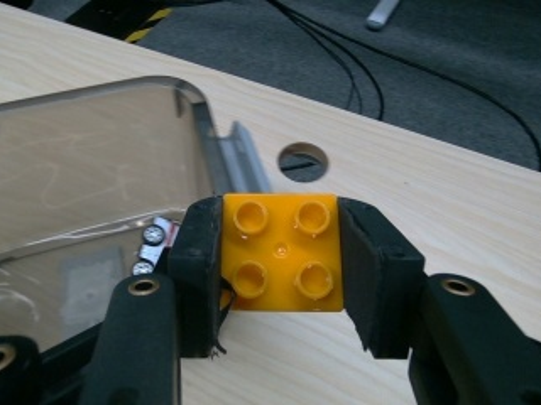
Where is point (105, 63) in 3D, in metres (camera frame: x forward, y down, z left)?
(0.430, -0.168, 0.199)

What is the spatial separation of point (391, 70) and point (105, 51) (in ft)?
3.928

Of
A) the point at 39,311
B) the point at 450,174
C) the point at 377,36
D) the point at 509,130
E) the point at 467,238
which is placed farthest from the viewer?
the point at 377,36

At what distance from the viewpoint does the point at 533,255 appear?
1.033 ft

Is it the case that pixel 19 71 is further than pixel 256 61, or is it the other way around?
pixel 256 61

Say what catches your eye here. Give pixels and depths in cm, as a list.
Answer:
- yellow four-stud building brick (279, 252): 9.8 cm

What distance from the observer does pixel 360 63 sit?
1.412 m

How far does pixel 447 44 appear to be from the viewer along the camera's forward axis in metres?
1.488

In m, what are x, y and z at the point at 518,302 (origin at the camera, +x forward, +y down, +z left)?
(0.292, 0.077, -0.189)

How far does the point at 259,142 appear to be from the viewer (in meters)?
0.371

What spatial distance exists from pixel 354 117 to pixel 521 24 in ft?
5.410

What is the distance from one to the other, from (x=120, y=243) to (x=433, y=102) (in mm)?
1287

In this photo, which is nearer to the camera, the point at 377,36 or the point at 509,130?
the point at 509,130

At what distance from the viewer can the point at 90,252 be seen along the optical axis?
29.8 cm

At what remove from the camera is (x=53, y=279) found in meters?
0.285

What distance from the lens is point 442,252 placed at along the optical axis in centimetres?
31.3

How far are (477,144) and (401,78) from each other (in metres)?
0.360

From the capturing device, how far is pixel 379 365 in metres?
0.264
